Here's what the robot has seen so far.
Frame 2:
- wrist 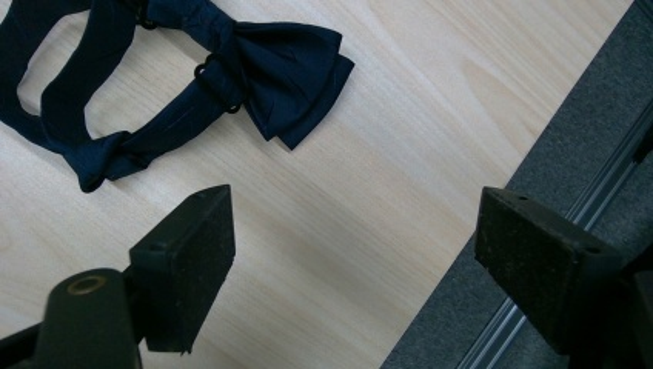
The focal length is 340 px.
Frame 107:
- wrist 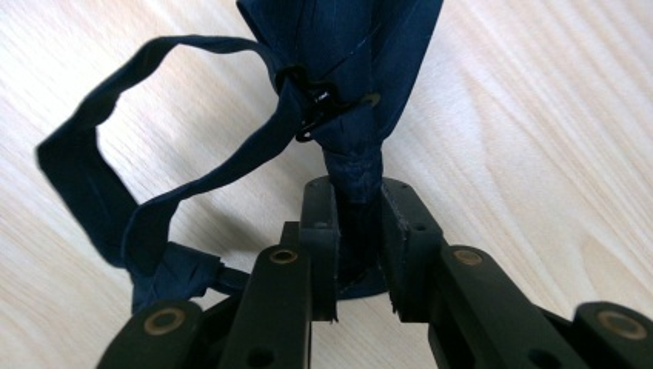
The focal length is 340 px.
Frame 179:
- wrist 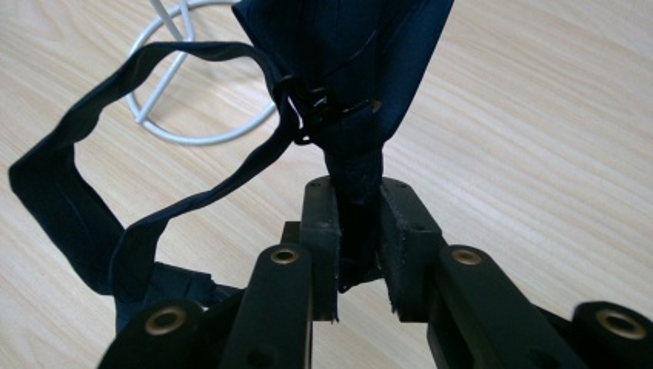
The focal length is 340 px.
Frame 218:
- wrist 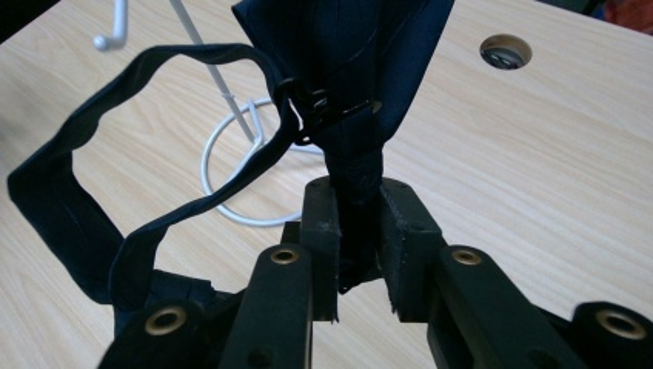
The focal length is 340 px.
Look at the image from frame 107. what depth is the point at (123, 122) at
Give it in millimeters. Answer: 119 mm
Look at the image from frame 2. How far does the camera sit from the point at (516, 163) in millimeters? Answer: 180 mm
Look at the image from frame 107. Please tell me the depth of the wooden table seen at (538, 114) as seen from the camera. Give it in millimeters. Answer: 134 mm
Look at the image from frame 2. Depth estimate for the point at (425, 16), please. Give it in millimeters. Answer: 166 mm
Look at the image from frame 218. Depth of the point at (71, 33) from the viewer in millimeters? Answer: 438 mm
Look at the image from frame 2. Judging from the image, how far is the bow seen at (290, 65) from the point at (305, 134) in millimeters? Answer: 31 mm
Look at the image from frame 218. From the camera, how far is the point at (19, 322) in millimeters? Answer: 279 mm
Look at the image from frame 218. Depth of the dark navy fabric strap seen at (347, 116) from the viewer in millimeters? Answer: 78 mm
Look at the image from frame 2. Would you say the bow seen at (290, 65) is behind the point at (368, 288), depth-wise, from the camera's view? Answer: no
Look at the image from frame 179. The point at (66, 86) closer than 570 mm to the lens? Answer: yes
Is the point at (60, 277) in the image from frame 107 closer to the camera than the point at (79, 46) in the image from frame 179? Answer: yes
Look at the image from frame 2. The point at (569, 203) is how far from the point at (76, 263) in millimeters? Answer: 1040 mm
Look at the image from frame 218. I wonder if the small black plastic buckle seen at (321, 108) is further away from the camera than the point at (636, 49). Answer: no
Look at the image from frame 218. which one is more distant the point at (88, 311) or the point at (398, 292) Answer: the point at (88, 311)
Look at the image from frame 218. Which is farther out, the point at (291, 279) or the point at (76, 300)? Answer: the point at (76, 300)
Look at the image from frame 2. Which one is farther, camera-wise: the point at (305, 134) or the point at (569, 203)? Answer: the point at (569, 203)
